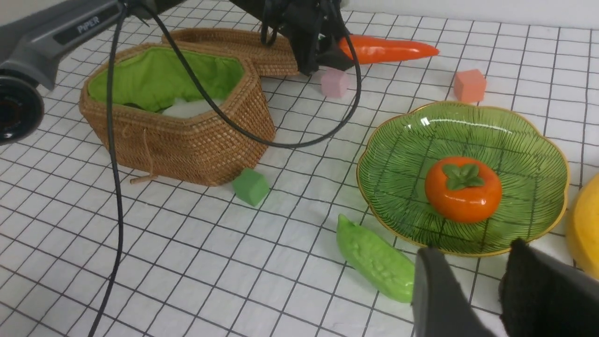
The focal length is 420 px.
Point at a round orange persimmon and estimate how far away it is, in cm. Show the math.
Location: (462, 184)
Endpoints: (425, 190), (501, 190)
Apparent size = 501 - 425 = 76 px
Real size ≈ 8.6 cm
Distance = focal length * real size / apparent size = 420 * 8.6 / 76 = 47.5 cm
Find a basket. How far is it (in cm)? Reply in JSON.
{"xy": [192, 150], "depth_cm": 57.4}
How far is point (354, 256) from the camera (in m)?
0.484
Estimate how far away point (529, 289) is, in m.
0.095
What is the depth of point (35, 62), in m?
0.363
